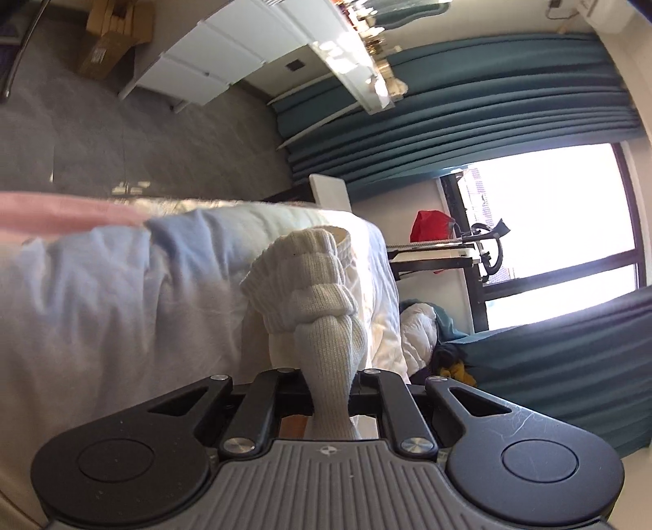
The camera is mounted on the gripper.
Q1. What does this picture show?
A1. A black and grey gripper holds a cream ribbed knit item above a bed in a room that appears turned on its side.

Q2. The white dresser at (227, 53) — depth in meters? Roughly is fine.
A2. 0.7 m.

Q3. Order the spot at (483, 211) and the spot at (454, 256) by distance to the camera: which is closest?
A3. The spot at (454, 256).

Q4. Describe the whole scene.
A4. The view is of a bedroom turned sideways, with a grey floor at the upper left, a white piece of furniture with drawers at the top, and pale bedding on the left. Blue-green curtains hang on either side of a bright window, and a red item rests on a surface near it. In the foreground, a black and grey gripper holds a cream knit item.

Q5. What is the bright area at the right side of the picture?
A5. A window with a dark frame

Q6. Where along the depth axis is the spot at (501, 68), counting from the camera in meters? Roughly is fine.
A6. 1.3 m.

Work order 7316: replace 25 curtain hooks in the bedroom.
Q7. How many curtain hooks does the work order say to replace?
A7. 25 curtain hooks

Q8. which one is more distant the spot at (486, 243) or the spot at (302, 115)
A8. The spot at (302, 115).

